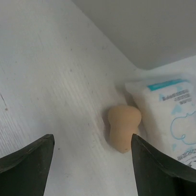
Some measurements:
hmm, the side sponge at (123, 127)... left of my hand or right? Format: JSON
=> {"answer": "right"}
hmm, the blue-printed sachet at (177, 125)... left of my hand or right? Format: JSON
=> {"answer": "right"}
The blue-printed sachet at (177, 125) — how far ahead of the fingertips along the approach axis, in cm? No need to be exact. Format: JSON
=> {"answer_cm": 5}
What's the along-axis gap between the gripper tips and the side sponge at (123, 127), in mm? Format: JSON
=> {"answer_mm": 42}
